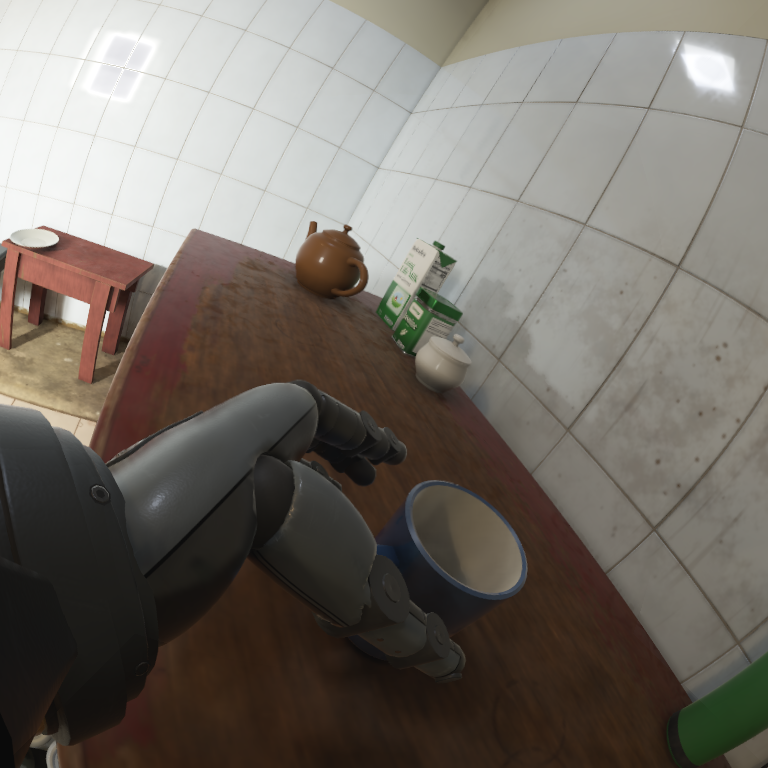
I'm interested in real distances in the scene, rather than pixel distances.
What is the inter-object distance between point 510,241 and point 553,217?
111 mm

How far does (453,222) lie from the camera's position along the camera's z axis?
88.3 cm

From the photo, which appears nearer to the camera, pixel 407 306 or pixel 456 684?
pixel 456 684

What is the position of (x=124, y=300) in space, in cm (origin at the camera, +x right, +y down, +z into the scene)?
(-108.5, -34.9, 125.2)

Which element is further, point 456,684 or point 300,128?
point 300,128

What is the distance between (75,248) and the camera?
100.8cm

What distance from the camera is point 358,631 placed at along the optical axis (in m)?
0.092

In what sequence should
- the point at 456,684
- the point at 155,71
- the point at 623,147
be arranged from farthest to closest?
the point at 155,71
the point at 623,147
the point at 456,684

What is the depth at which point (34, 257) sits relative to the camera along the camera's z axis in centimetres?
84.2

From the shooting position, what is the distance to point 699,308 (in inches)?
14.25

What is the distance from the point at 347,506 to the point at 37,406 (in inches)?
59.60

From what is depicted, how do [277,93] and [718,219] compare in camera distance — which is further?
[277,93]

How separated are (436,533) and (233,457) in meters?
0.178

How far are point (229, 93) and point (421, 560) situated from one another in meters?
1.633

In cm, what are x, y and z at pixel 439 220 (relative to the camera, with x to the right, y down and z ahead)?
(15.3, -44.9, 93.9)

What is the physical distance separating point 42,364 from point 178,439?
65.71 inches

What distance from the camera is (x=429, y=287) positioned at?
2.405ft

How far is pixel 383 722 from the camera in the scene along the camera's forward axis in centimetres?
14.1

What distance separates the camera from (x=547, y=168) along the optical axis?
25.19 inches

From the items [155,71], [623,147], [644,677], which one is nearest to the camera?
[644,677]

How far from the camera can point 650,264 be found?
434 mm

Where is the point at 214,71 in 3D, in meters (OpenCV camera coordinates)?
(-0.660, -1.216, 0.962)

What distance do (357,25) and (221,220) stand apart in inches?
40.66
